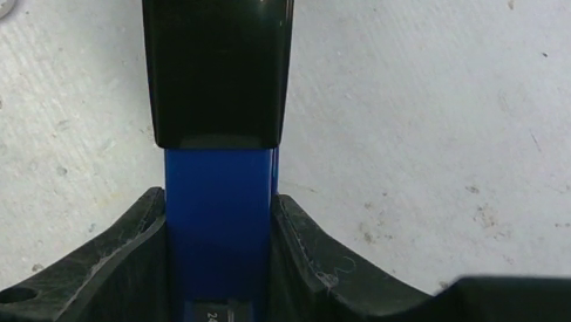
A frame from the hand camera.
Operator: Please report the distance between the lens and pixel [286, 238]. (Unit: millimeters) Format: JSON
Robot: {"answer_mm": 108}
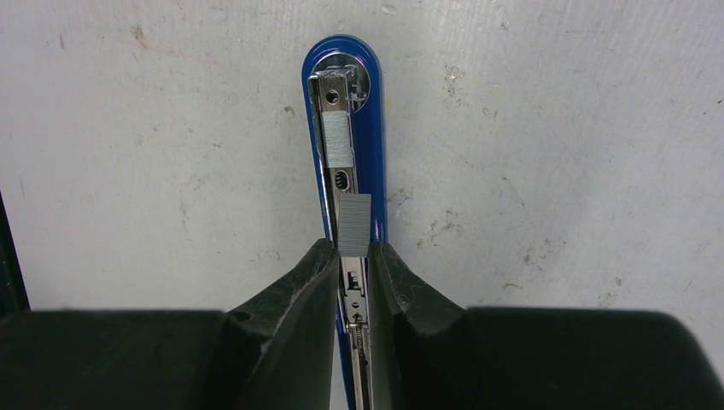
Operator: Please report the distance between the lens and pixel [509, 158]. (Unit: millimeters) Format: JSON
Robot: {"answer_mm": 184}
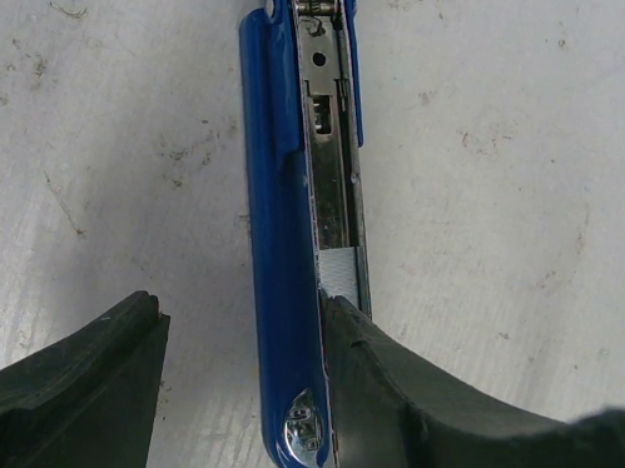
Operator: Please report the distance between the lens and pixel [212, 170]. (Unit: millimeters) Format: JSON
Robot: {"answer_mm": 170}
